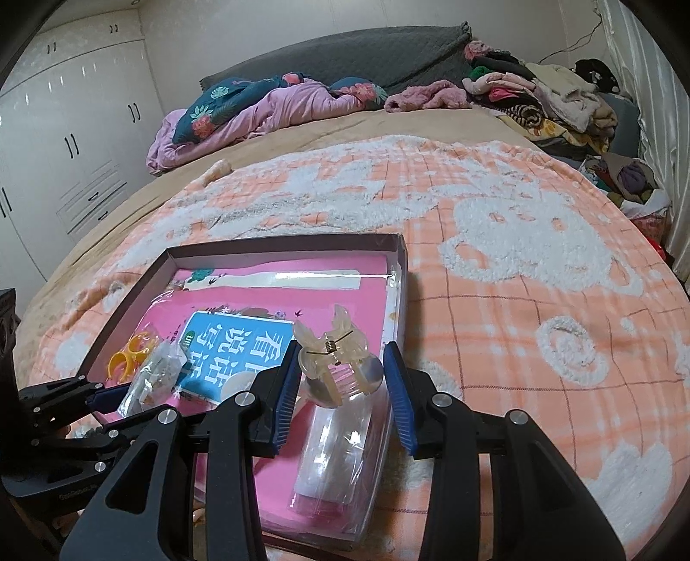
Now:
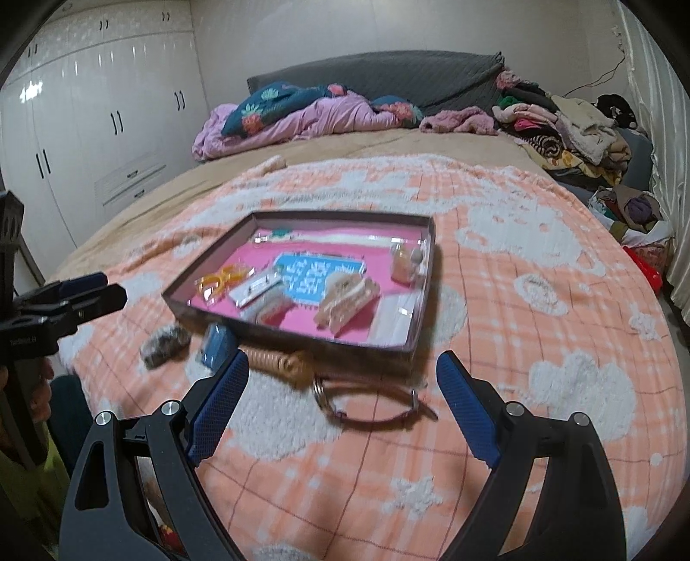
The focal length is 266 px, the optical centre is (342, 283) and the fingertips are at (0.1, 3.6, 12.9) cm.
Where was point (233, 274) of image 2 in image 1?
[139, 350]
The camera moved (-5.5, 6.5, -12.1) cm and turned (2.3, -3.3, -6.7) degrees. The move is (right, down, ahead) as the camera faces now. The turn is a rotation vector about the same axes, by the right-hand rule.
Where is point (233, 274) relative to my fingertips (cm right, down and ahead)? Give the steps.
In image 1: (139, 350)
Lens distortion: too large to triangulate
Depth ≈ 33.8 cm
Right of the camera ≈ -14.9 cm
Down from the camera ≈ -1.3 cm
Offset = (right, down, depth) - fingertips = (-14.9, -1.3, 33.8) - (0.1, 3.6, 12.9) = (-15.0, -4.9, 20.9) cm
Between the fingers? no
